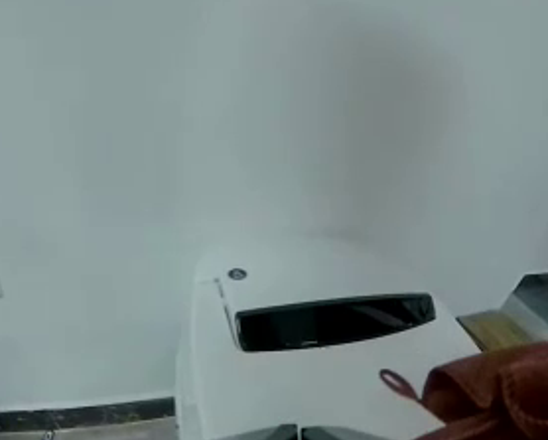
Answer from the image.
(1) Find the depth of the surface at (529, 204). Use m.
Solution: Maybe 0.777 m.
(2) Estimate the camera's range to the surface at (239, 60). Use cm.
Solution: Maybe 38.2 cm.
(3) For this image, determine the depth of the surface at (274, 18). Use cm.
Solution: Somewhere near 37.2 cm.
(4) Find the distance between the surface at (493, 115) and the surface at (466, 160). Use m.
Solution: Roughly 0.125 m.
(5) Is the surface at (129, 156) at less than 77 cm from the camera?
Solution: yes
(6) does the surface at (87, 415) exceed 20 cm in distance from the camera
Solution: yes
